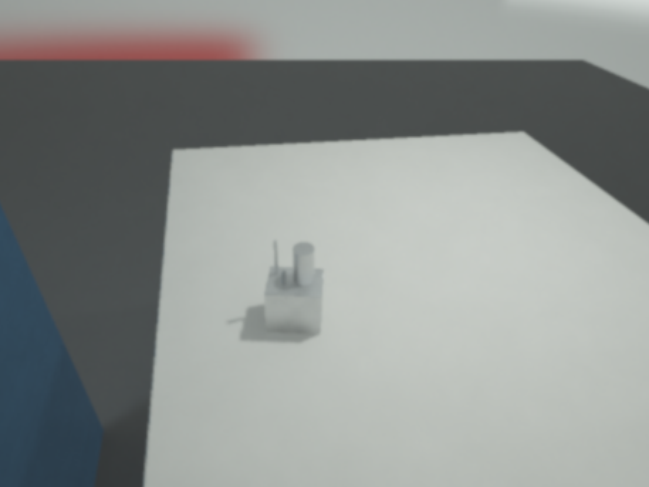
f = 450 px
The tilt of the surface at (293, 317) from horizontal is 90 deg.
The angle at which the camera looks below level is 38 deg.
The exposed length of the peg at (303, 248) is 5 centimeters.
